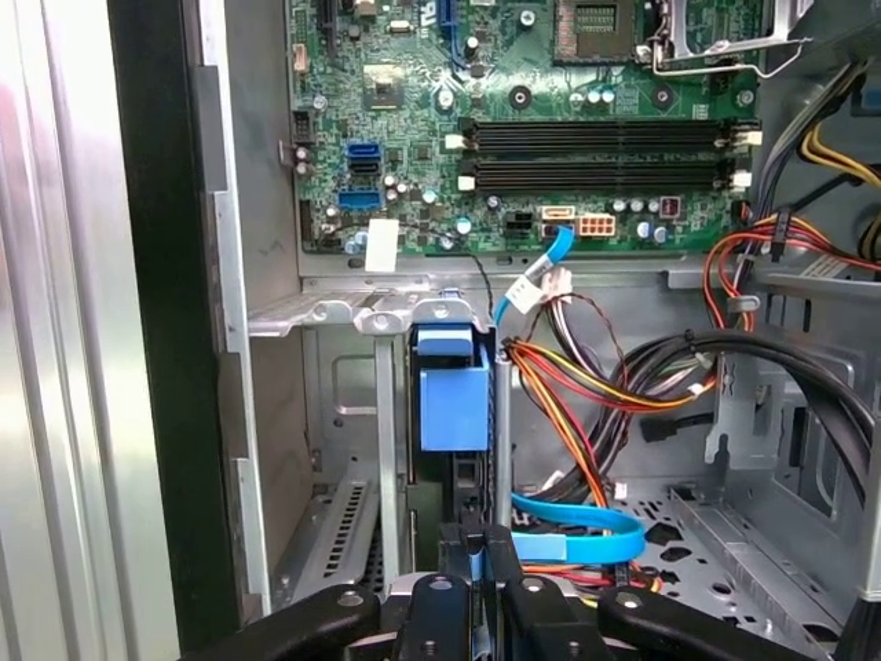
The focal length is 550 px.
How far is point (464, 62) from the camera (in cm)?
28.0
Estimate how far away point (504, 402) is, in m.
0.177
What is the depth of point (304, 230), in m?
0.293
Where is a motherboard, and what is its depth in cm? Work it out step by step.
Position in the image: (490, 124)
Edge pixels: (292, 127), (756, 127)
Apparent span = 756 - 292 = 464 px
Physical span: about 23.7 cm
Distance from the camera = focal length * physical span / apparent span = 550 * 23.7 / 464 = 28.1 cm
